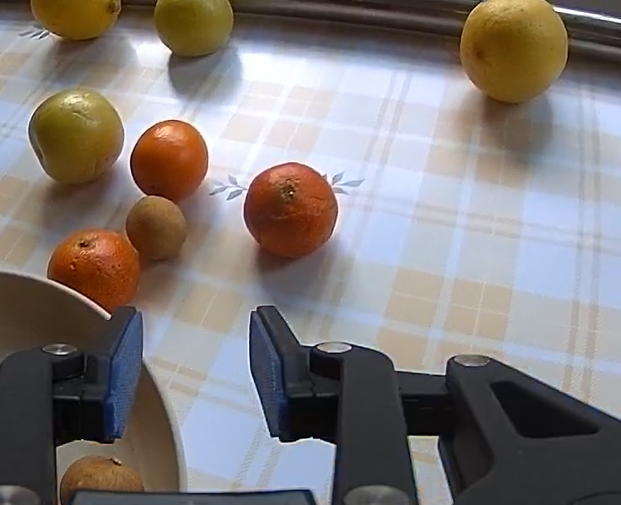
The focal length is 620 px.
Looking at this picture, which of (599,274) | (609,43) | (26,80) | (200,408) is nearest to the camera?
(200,408)

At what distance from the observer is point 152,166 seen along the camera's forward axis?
27.1cm

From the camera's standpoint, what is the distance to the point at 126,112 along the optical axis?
334 mm

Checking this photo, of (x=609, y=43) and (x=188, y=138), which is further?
(x=609, y=43)

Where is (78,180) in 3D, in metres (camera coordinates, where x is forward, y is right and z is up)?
(0.289, -0.111, 0.034)

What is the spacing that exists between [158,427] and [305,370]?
0.113 meters

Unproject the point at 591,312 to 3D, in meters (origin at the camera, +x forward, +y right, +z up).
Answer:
(0.240, 0.115, -0.027)

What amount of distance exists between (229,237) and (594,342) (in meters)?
0.163

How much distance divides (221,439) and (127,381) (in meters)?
0.122

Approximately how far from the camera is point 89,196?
29.7cm

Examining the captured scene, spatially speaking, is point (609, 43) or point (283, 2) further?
point (283, 2)

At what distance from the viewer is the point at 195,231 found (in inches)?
11.03

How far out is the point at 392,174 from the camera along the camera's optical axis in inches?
11.50

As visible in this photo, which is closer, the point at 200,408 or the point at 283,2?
the point at 200,408

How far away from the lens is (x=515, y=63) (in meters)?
0.283

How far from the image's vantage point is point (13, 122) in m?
0.336

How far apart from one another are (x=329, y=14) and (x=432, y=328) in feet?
0.694

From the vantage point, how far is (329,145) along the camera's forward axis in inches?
12.08

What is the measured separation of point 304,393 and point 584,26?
311 mm

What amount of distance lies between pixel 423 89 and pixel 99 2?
204 mm

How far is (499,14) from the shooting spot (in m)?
0.280

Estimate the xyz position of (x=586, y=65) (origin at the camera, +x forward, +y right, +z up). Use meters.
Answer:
(0.330, 0.164, 0.100)

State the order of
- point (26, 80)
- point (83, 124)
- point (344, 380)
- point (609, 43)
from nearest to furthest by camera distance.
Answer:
point (344, 380)
point (83, 124)
point (609, 43)
point (26, 80)
